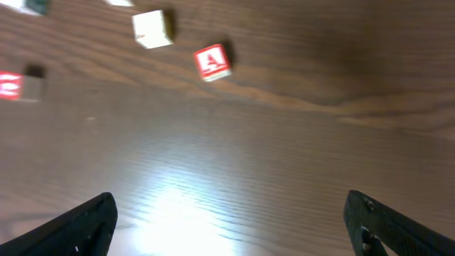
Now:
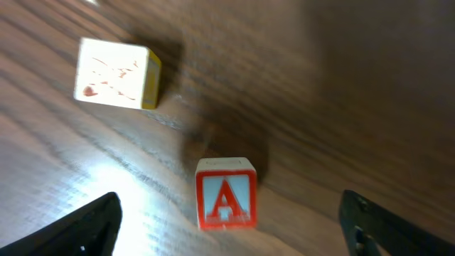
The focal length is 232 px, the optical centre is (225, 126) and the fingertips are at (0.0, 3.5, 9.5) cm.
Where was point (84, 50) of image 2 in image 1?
[135, 19]
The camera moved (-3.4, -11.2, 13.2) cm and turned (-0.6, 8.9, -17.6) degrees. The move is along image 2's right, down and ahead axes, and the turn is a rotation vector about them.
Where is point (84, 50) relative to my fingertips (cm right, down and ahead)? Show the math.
In image 1: (135, 19)
Lens distortion: small
Corrected for the turn = (135, 19) rotated by (0.6, -8.9, 17.6) degrees = (132, -20)
Disparity in y = -20 - 50 = -70 px
Pixels from centre = -20 - 126 = -146 px
Depth = (focal length * move down - pixels from centre * move ahead) / disparity = (232 * (-11.2) - (-146) * 13.2) / (-70) = (-2598.4 - (-1927.2)) / (-70) = -671.2 / (-70) = 9.6 cm
Right of the camera = (x - centre x) * depth / focal length = (84 - 225) * 9.6 / 232 = -5.8 cm
Down from the camera = (y - centre y) * depth / focal length = (50 - 126) * 9.6 / 232 = -3.1 cm
Offset = (right, down, depth) - fingertips = (-5.8, -3.1, 9.6) - (0.0, 3.5, 9.5) = (-5.8, -6.6, 0.1) cm
Would closing now pinch that exact spot? no
